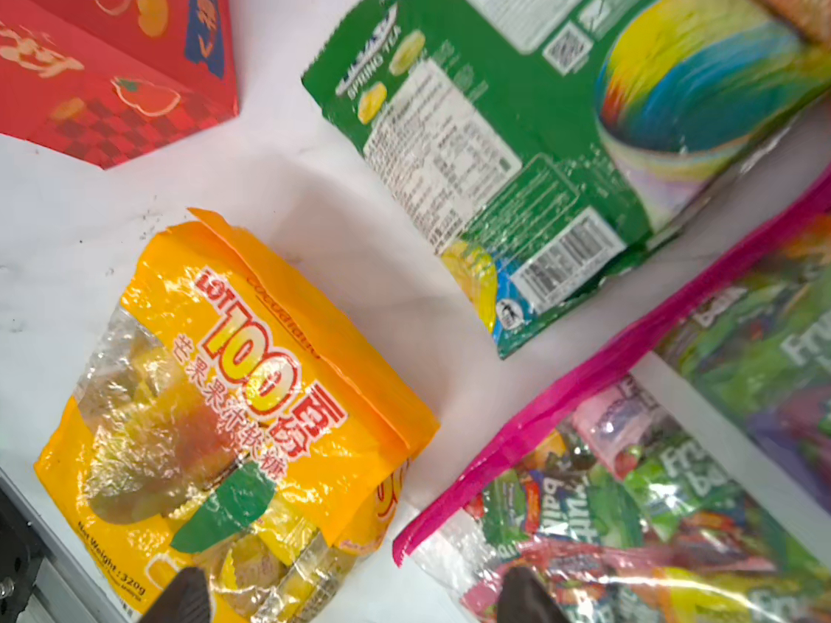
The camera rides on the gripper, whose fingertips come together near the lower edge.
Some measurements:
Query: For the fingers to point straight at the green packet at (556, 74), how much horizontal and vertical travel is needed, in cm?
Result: 7.1 cm to the right and 8.2 cm up.
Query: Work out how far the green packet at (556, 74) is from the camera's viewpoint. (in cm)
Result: That's 17.6 cm.
